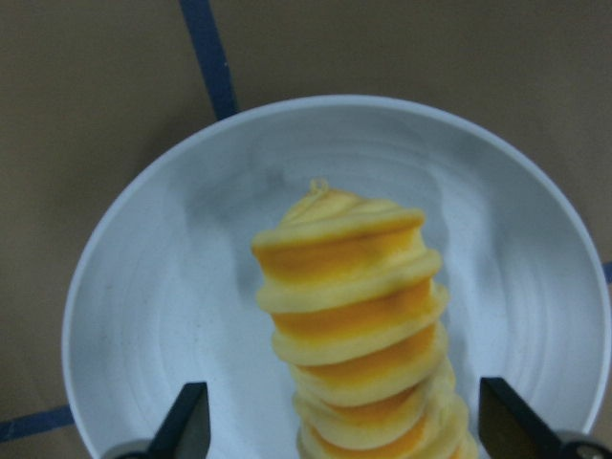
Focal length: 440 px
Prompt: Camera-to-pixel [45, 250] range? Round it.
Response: 18 centimeters.

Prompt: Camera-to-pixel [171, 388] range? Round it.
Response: 19 centimeters.

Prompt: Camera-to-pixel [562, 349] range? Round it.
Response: 17 centimeters.

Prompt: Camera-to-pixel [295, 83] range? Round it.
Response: 16 centimeters.

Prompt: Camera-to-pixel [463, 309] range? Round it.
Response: 18 centimeters.

